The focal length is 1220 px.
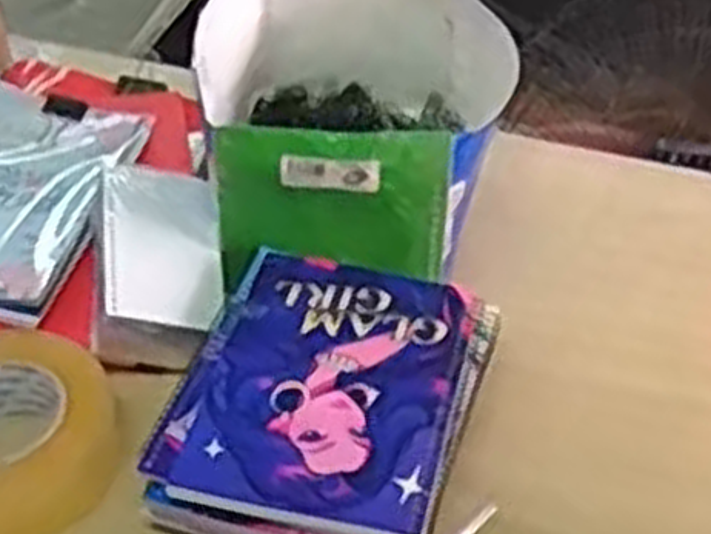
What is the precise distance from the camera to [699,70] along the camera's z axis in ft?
3.852

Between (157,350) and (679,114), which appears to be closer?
(157,350)

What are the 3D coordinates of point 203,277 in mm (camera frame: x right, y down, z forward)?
(-105, 8, 847)

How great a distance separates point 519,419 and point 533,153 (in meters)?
0.294

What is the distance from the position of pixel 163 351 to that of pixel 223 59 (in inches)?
9.28

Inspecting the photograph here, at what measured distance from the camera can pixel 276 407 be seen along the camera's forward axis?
0.732 m

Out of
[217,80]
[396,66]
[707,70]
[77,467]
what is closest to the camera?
[77,467]

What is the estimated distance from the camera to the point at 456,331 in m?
0.779

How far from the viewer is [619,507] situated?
0.776 meters

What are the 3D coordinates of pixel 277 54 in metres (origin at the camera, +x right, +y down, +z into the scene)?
(-0.064, -0.174, 1.020)

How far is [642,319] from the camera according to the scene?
0.890 m

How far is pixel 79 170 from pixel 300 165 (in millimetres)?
216

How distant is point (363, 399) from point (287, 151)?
172 millimetres

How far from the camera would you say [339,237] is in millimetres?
838

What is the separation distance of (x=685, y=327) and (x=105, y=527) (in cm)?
43.7

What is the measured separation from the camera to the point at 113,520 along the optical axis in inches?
29.27

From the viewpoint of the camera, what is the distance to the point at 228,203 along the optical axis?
2.749ft

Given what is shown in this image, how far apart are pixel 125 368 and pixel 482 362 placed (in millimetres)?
243

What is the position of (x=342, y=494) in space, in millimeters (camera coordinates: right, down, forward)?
(-7, 129, 686)

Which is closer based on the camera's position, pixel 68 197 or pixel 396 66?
pixel 68 197

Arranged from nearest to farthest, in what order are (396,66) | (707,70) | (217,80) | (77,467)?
(77,467)
(217,80)
(396,66)
(707,70)

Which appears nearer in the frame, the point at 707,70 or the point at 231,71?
the point at 231,71

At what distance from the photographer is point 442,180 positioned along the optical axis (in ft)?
2.678
